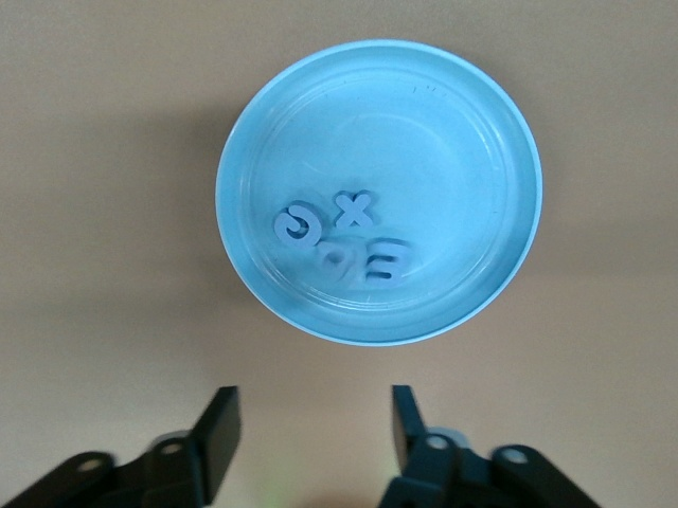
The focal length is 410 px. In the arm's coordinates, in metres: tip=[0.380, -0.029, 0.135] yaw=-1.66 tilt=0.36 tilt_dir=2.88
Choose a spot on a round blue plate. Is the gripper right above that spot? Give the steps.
Round blue plate: at (477, 127)
Spot straight below the gripper: (335, 255)
Gap right in the picture ≈ 0.084 m
Gap up in the picture ≈ 0.087 m
Picture right, in the arm's axes = (cos(yaw), sin(yaw)) = (cos(-1.66), sin(-1.66)) = (-0.089, -0.996)
Picture up, in the arm's axes = (-sin(yaw), cos(yaw)) = (0.996, -0.089)
Move = gap right × picture right + gap up × picture up = 0.084 × (-0.089, -0.996) + 0.087 × (0.996, -0.089) = (0.079, -0.091) m
New position = tip + move = (0.380, -0.029) + (0.079, -0.091) = (0.459, -0.120) m
Distance to move = √(0.079² + (-0.091)²) = 0.121 m
Lined up (within 0.02 m)? 0.121 ≥ 0.02, so no
